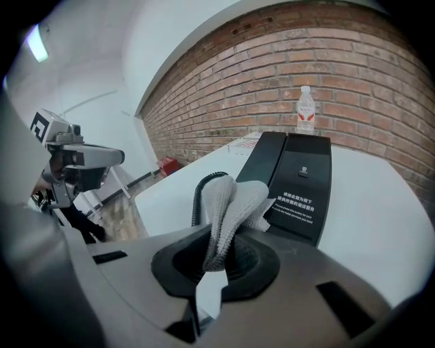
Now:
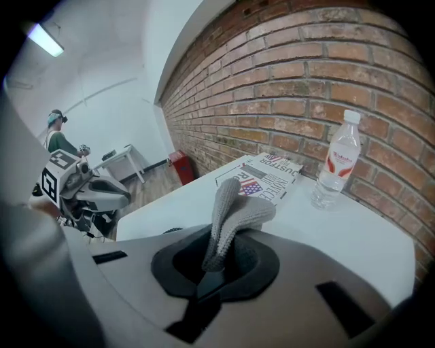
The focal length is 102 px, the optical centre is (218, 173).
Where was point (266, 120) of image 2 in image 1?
[253, 107]
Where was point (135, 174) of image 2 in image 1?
[120, 190]
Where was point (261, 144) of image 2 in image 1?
[250, 126]
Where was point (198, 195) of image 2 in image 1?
[216, 159]
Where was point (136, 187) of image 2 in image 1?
[122, 204]
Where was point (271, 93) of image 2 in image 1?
[254, 88]
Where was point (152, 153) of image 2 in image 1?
[135, 167]
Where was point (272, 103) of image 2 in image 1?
[255, 95]
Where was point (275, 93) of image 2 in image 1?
[257, 88]
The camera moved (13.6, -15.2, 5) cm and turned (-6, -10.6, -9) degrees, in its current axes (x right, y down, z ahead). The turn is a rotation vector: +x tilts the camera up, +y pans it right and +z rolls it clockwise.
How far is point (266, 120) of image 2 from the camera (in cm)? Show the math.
Same point in image 1: (253, 107)
Lens distortion: too large to triangulate
Depth by eye ≈ 34.0 cm
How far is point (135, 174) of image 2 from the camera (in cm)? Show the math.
Same point in image 1: (120, 190)
Lens distortion: too large to triangulate
Depth by eye ≈ 216.3 cm
